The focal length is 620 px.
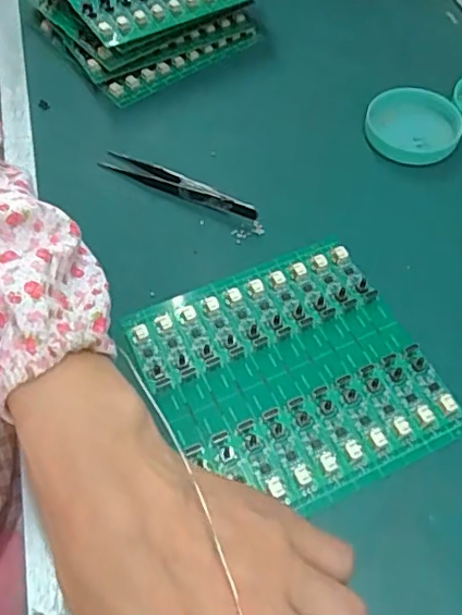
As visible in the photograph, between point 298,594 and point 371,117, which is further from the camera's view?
point 371,117

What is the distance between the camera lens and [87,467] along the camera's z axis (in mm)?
241

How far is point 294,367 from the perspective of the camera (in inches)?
13.20

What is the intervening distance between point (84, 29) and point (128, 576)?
1.280ft

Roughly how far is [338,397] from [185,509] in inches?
4.56

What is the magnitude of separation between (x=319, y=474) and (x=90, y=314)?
0.432 ft

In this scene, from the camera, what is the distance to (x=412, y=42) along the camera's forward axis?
18.88 inches

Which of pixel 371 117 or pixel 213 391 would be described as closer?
pixel 213 391

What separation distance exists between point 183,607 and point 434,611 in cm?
12.4

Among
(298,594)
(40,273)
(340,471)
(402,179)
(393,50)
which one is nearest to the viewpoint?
(298,594)

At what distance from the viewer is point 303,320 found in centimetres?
35.0

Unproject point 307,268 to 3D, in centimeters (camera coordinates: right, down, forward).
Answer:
(4.6, -2.4, 36.9)

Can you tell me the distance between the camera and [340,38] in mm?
506

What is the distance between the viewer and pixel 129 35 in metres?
0.432

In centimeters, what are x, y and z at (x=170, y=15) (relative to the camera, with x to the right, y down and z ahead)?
(-4.5, -21.6, 44.3)

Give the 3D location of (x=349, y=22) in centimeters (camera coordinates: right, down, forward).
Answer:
(10.1, -24.4, 51.1)

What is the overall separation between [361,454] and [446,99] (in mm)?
272

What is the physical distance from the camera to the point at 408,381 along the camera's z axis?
33.1cm

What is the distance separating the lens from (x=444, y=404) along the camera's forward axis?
0.322 m

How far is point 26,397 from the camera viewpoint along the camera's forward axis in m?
0.252

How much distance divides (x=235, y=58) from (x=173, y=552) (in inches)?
15.38

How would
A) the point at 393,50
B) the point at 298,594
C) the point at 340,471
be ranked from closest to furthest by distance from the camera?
the point at 298,594 < the point at 340,471 < the point at 393,50
